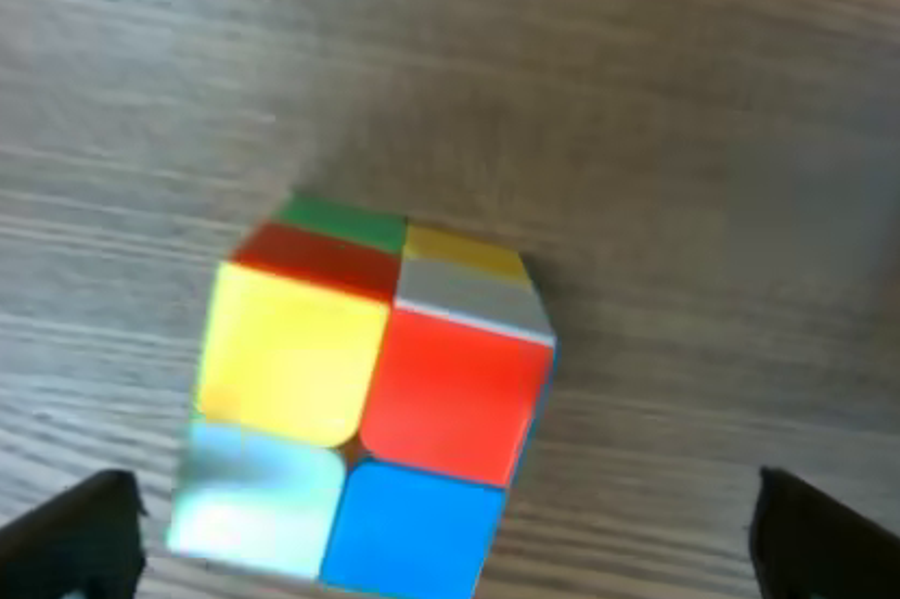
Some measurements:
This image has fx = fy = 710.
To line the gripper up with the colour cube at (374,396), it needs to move 0.010m left.
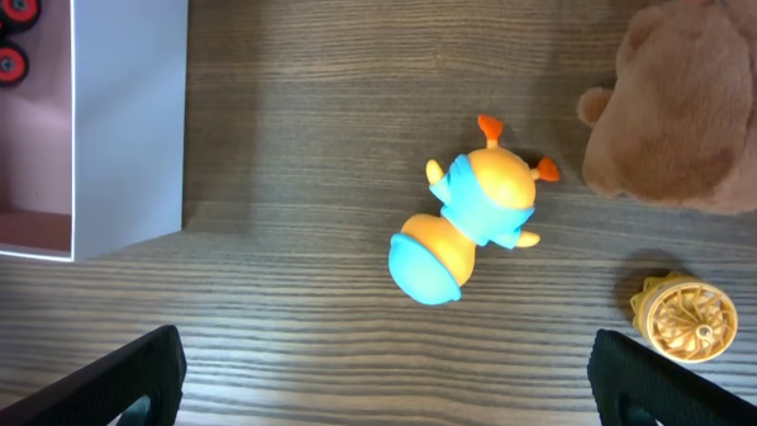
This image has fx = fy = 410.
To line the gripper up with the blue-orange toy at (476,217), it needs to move 0.048m right.
